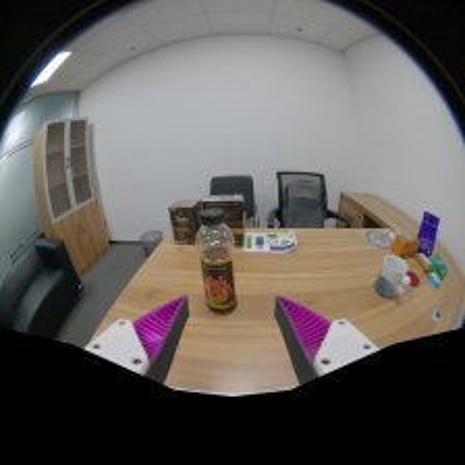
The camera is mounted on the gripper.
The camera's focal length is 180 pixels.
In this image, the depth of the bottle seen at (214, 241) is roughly 0.309 m.
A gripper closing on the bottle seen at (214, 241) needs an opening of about 0.054 m.
